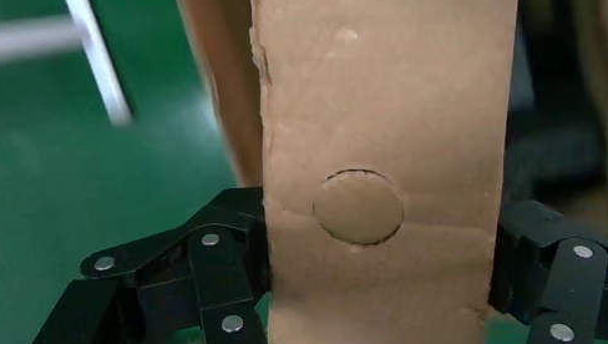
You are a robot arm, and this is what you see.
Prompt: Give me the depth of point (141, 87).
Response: 1.23 m

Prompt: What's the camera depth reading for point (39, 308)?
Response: 1.68 m

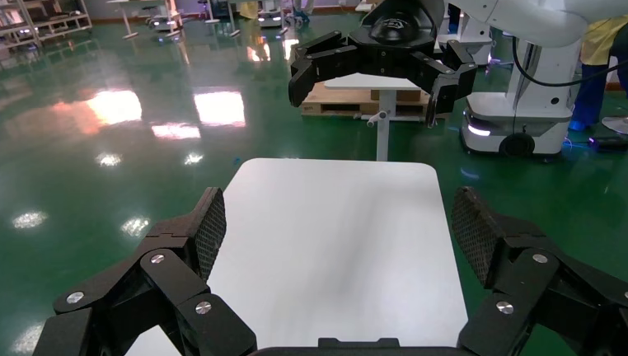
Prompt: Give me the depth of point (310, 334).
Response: 0.51 m

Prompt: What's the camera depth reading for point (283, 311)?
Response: 0.54 m

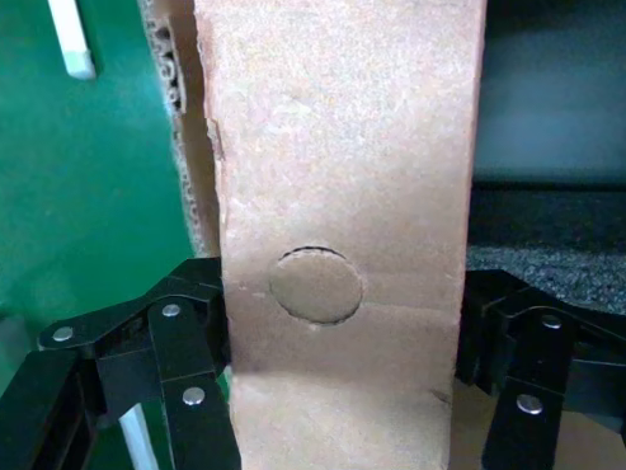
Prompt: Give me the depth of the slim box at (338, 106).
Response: 0.11 m

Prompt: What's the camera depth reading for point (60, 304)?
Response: 1.39 m

